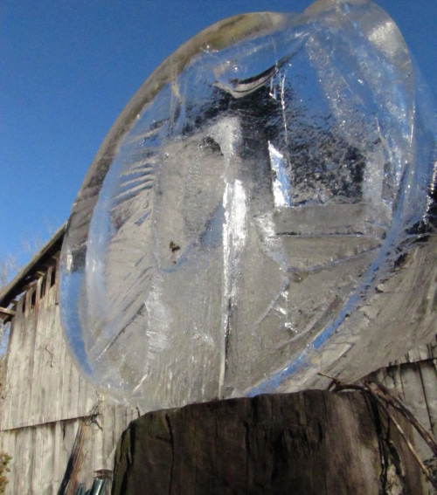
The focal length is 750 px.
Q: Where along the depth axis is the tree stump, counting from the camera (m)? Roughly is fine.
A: 0.49
